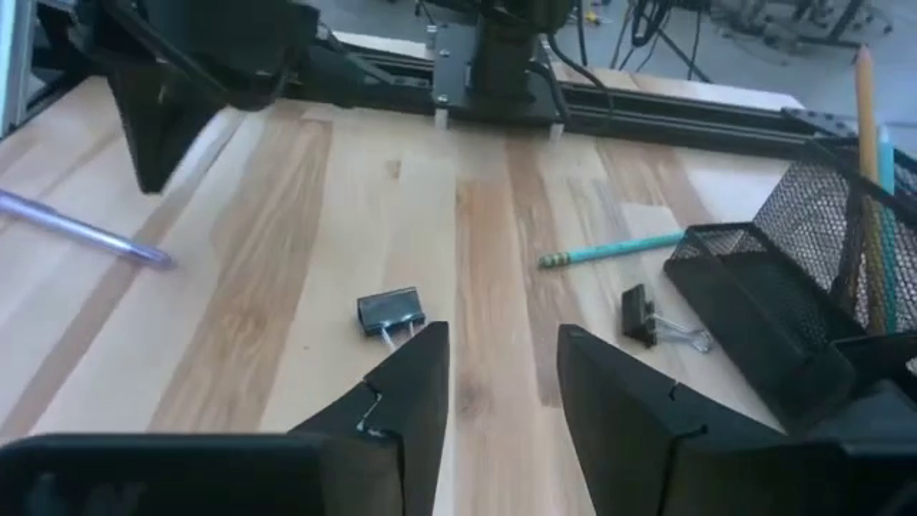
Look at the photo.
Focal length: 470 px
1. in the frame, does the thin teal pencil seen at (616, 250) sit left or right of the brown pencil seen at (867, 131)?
left
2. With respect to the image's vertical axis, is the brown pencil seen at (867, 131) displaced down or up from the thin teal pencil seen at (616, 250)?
up
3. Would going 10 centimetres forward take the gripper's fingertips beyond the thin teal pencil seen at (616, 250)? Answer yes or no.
no
